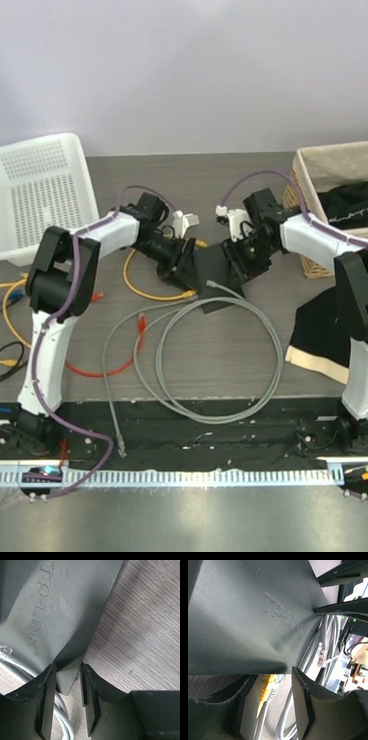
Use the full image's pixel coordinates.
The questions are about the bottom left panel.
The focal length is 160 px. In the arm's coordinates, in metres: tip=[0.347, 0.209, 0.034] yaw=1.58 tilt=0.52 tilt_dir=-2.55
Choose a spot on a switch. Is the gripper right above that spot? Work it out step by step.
Switch: pixel (63, 600)
Spot straight below the gripper: (68, 666)
Error right in the picture ≈ -0.003 m
Error up in the picture ≈ 0.061 m
Picture right, in the arm's axes = (cos(yaw), sin(yaw)) = (cos(1.58), sin(1.58)) = (-0.009, 1.000)
Picture up, in the arm's axes = (-sin(yaw), cos(yaw)) = (-1.000, -0.009)
Move = error right × picture right + error up × picture up = -0.003 × (-0.009, 1.000) + 0.061 × (-1.000, -0.009) = (-0.061, -0.004) m
Goal = tip + move = (0.347, 0.209) + (-0.061, -0.004) = (0.286, 0.205) m
Length of the move = √((-0.061)² + (-0.004)²) = 0.061 m
Lined up (within 0.02 m)? 0.061 ≥ 0.02, so no
